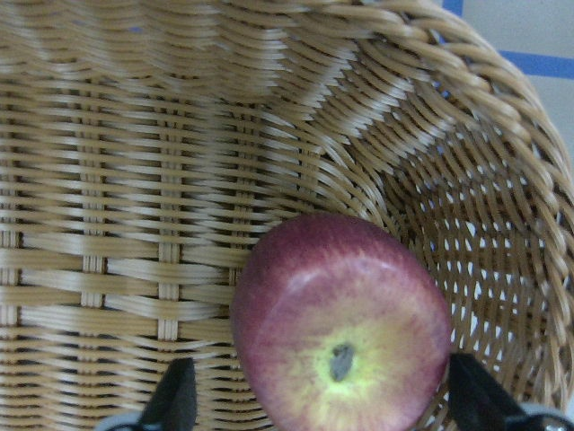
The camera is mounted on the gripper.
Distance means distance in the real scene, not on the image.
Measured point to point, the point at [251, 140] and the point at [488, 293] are 12.2 centimetres apart.
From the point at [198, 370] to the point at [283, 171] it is 10.1 centimetres.
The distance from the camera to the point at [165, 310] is 18.7 centimetres.
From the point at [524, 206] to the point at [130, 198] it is 15.7 centimetres.
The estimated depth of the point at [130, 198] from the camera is 18.1 centimetres.
